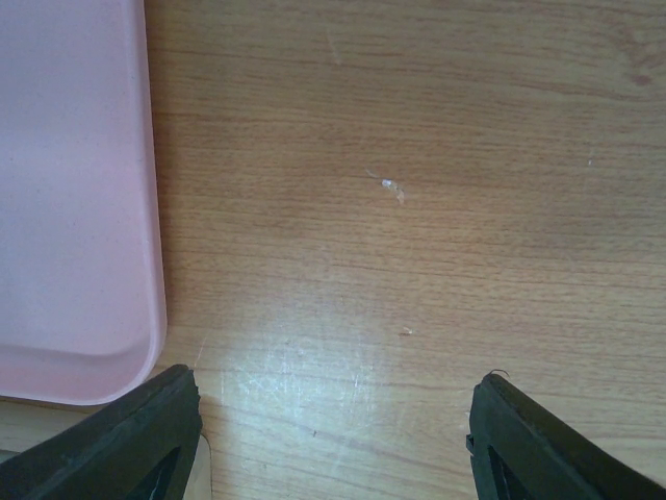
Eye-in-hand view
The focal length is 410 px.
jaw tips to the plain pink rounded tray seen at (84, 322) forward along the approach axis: 0.045 meters
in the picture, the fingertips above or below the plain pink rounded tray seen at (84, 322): below
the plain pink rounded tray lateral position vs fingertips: 0.090 meters to the left
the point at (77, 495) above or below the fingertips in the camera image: below
